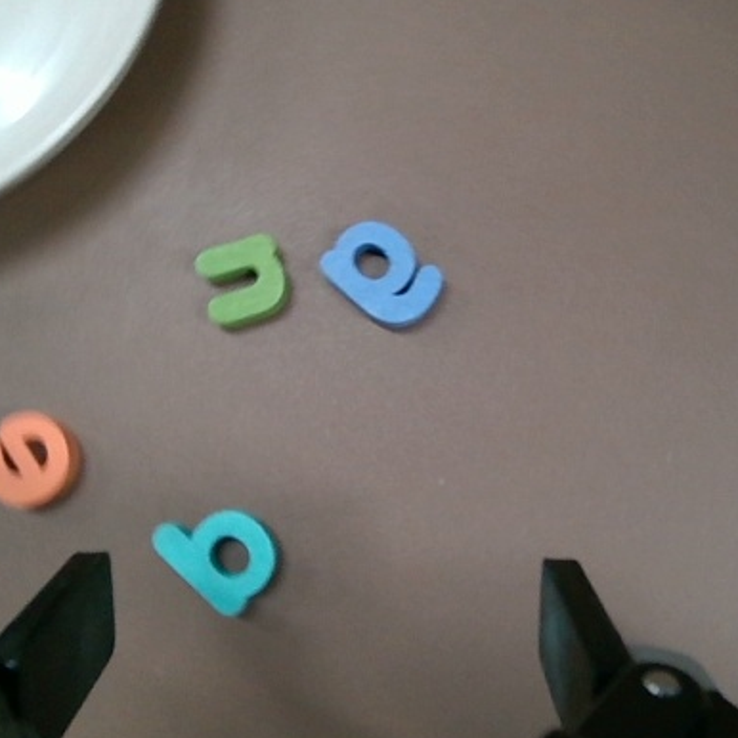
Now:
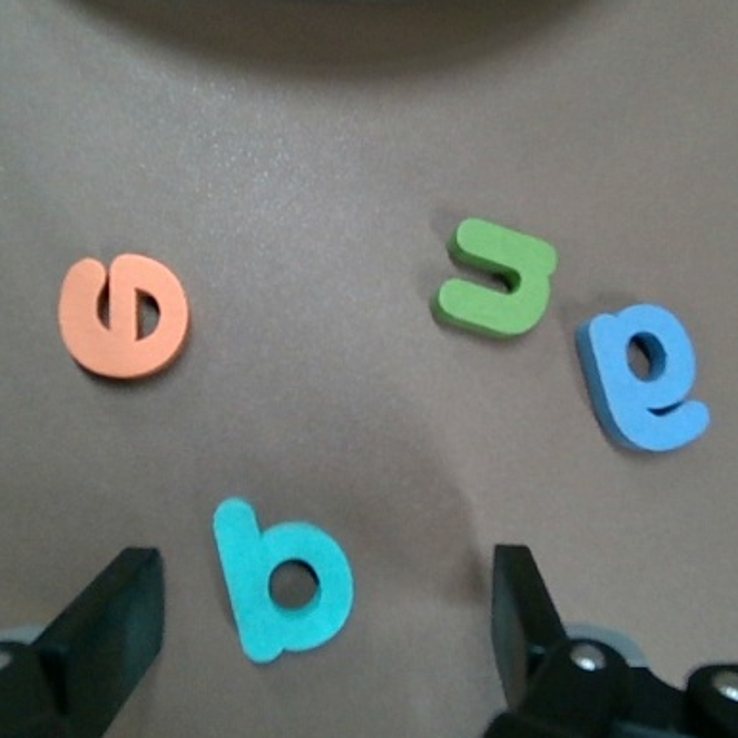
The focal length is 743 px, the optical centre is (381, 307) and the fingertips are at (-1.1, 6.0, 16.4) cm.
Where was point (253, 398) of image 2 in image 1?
[139, 456]
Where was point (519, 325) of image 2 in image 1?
[272, 299]
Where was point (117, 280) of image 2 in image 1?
[7, 437]
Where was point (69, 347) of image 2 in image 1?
[5, 500]
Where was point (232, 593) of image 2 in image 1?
[190, 583]
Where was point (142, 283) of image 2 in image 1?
[24, 429]
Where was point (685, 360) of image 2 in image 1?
[400, 245]
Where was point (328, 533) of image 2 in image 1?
[233, 509]
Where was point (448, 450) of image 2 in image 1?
[279, 409]
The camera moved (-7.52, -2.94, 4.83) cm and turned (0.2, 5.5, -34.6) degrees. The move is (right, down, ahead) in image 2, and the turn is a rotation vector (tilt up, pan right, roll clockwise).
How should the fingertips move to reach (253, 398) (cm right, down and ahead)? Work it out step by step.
Same point in image 1: (139, 456)
Lens distortion: small
With the camera's turn undone = (139, 456) rotated by (-0.2, -5.5, 34.6) degrees = (16, 273)
Shift in x = 16 − 253 = -237 px
Pixels from centre = 16 − 381 = -365 px
Depth = (focal length × move right − pixels from centre × move ahead) ÷ shift = (743 × (-7.52) − (-365) × 4.83) ÷ (-237) = (-5587.36 − (-1762.95)) ÷ (-237) = -3824.41 ÷ (-237) = 16.1 cm
Right of the camera = (x − centre x) × depth ÷ focal length = (253 − 381) × 16.1 ÷ 743 = -2.8 cm
Down from the camera = (y − centre y) × depth ÷ focal length = (398 − 307) × 16.1 ÷ 743 = 2.0 cm
From the fingertips = (right, down, depth) − fingertips = (-2.8, 2.0, 16.1) − (-1.1, 6.0, 16.4) = (-1.7, -4.0, -0.3) cm
Would closing now pinch that exact spot? no
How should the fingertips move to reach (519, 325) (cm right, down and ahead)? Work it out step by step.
Same point in image 1: (272, 299)
Lens distortion: small
With the camera's turn undone = (272, 299) rotated by (-0.2, -5.5, 34.6) degrees = (226, 219)
Shift in x = 226 − 519 = -293 px
Pixels from centre = 226 − 381 = -155 px
Depth = (focal length × move right − pixels from centre × move ahead) ÷ shift = (743 × (-7.52) − (-155) × 4.83) ÷ (-293) = (-5587.36 − (-748.65)) ÷ (-293) = -4838.71 ÷ (-293) = 16.5 cm
Right of the camera = (x − centre x) × depth ÷ focal length = (519 − 381) × 16.5 ÷ 743 = 3.1 cm
Down from the camera = (y − centre y) × depth ÷ focal length = (325 − 307) × 16.5 ÷ 743 = 0.4 cm
From the fingertips = (right, down, depth) − fingertips = (3.1, 0.4, 16.5) − (-1.1, 6.0, 16.4) = (4.2, -5.6, 0.1) cm
Would closing now pinch that exact spot? no
